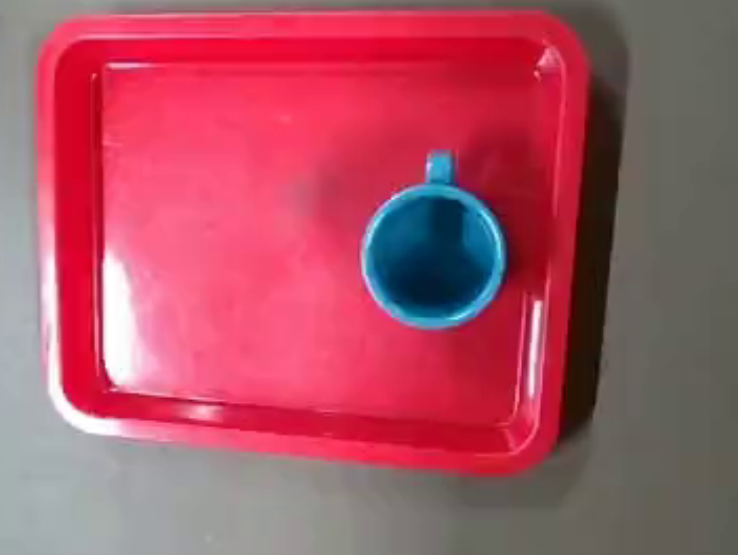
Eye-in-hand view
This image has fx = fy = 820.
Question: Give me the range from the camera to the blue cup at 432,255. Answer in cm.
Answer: ~50.0 cm

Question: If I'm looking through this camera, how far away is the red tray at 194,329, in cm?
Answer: ~53.9 cm

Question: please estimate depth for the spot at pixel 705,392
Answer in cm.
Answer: ~48.4 cm

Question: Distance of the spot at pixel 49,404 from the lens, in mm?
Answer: ~564 mm

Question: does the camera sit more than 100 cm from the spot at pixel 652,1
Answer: no

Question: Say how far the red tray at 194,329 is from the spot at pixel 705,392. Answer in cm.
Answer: ~32.2 cm

